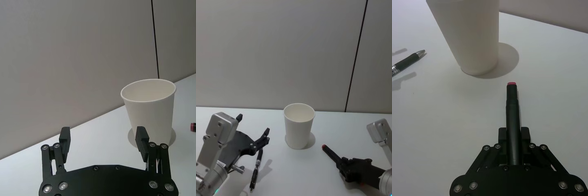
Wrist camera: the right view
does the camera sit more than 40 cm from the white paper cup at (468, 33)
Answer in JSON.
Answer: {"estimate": false}
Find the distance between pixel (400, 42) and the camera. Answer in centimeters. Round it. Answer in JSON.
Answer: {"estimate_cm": 33}
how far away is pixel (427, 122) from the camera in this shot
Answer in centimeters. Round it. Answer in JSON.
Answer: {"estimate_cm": 21}
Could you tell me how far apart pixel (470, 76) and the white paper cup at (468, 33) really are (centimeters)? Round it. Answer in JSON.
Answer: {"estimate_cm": 8}
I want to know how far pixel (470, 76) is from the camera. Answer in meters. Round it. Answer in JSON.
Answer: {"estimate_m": 0.25}
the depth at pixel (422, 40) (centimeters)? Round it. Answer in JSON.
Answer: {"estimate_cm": 33}
